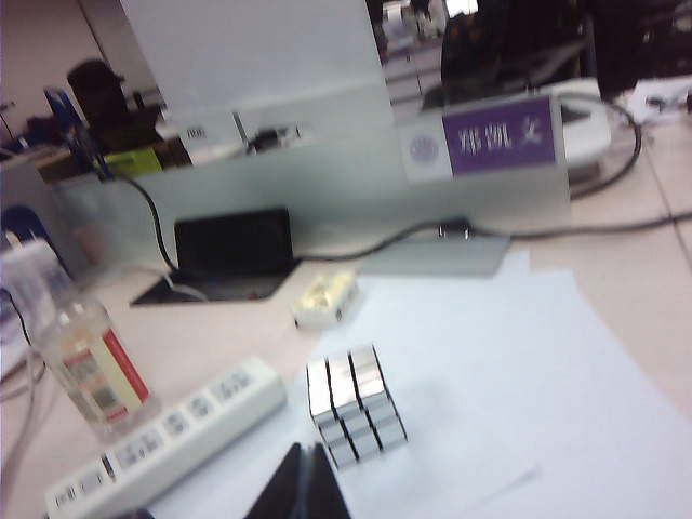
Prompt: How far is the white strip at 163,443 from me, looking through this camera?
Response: 15.8 inches

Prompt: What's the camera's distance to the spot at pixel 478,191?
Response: 24.9 inches

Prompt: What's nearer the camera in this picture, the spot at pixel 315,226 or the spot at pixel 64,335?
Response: the spot at pixel 64,335

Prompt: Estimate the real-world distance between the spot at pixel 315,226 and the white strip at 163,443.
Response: 16.4 inches

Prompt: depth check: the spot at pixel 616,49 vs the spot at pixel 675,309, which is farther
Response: the spot at pixel 616,49

